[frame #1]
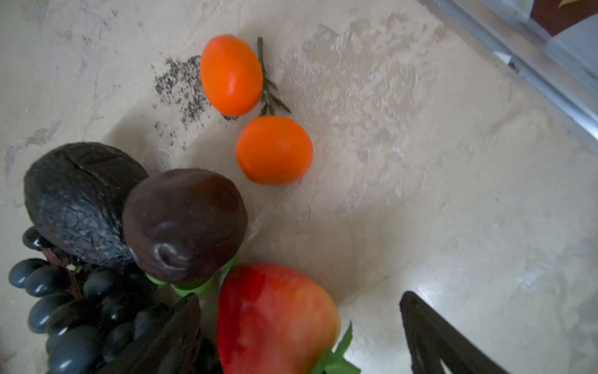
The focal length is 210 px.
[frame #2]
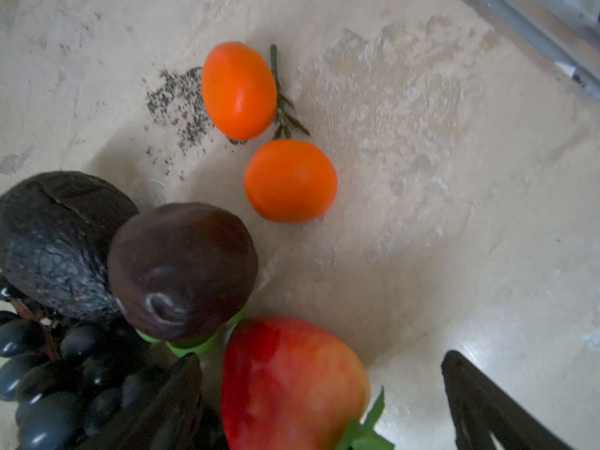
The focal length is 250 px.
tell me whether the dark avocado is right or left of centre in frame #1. left
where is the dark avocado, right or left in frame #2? left
